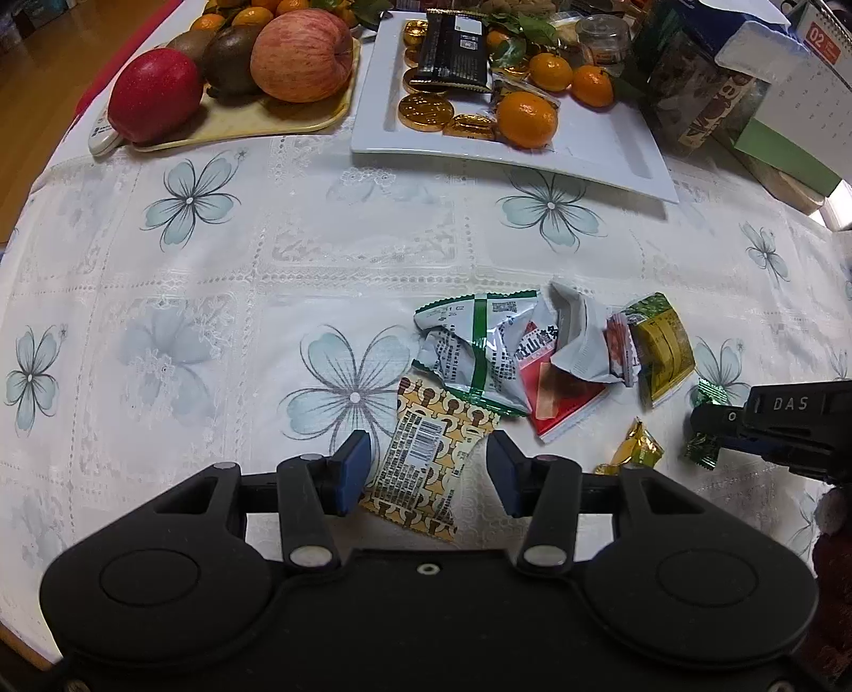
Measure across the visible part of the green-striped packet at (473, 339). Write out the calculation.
Actual size: about 5.6 cm
Endpoints: (469, 401), (477, 294)
Size in the image = sqrt((477 - 469)^2 + (401 - 294)^2) = 107 px
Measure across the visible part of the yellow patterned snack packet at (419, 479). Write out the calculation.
Actual size: about 7.2 cm
Endpoints: (402, 526), (452, 394)
Size in the image = sqrt((452 - 402)^2 + (526 - 394)^2) = 141 px
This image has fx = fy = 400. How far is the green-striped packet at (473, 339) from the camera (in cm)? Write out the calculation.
Depth = focal length * actual size / size in the image = 400 * 5.6 / 107 = 20.9 cm
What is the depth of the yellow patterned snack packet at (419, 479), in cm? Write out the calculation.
Depth = focal length * actual size / size in the image = 400 * 7.2 / 141 = 20.4 cm
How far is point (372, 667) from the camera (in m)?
0.038
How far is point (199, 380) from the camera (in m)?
0.195
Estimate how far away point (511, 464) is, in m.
0.114
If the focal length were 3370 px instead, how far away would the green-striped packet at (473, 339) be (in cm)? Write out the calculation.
Depth = focal length * actual size / size in the image = 3370 * 5.6 / 107 = 176.4 cm
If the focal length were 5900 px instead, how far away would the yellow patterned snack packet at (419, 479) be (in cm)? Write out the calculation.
Depth = focal length * actual size / size in the image = 5900 * 7.2 / 141 = 301.3 cm
